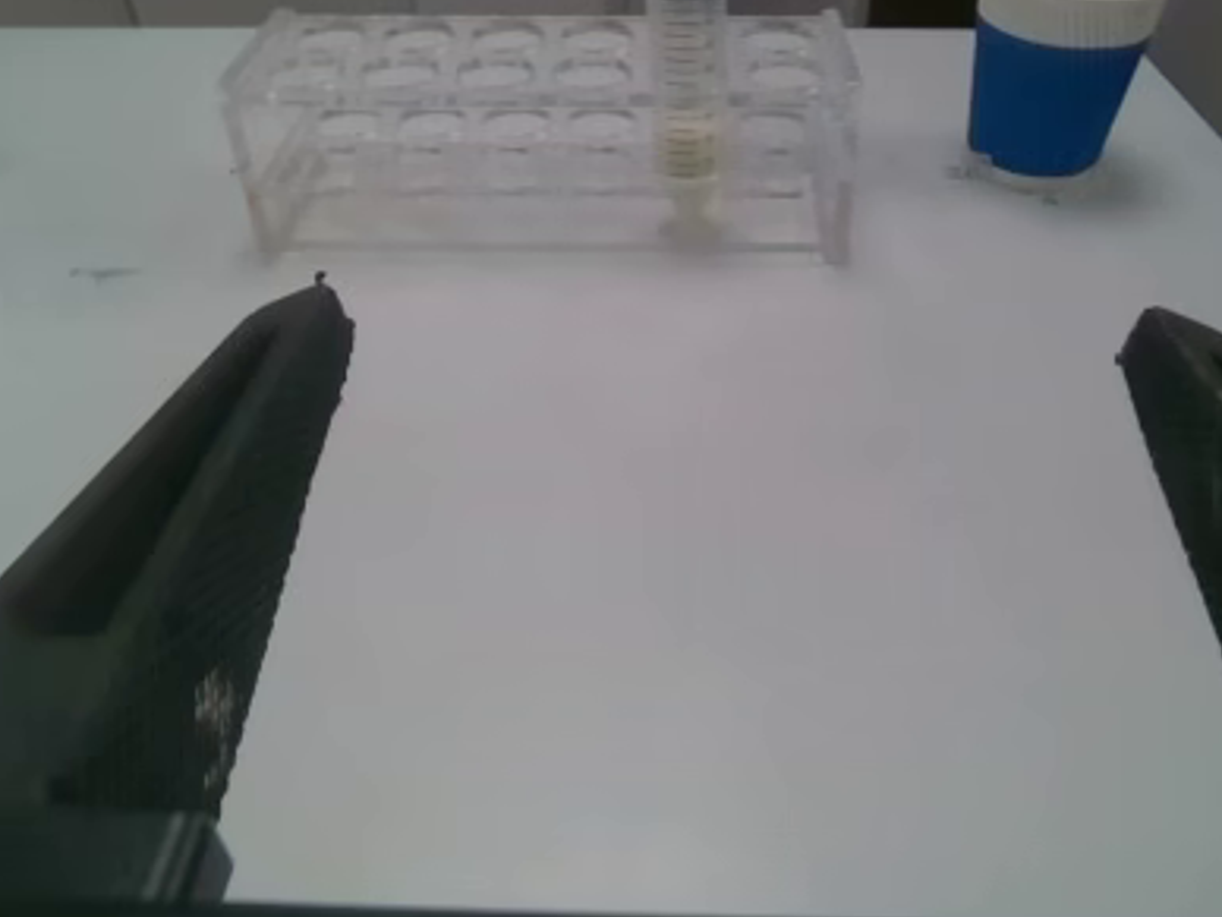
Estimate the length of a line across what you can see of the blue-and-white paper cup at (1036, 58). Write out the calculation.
True span ≈ 6.4 cm
Opposite edges: (974, 54), (1134, 65)
Apparent span = √((1134 - 974)² + (65 - 54)²) = 160 px
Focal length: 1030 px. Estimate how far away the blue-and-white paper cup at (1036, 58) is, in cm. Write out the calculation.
Depth = focal length · true span / apparent span = 1030 · 6.4 / 160 = 41.2 cm
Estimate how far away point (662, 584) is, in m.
0.290
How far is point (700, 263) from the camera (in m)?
0.414
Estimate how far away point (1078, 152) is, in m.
0.445
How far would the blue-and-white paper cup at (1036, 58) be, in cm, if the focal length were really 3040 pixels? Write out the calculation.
Depth = focal length · true span / apparent span = 3040 · 6.4 / 160 = 121.6 cm
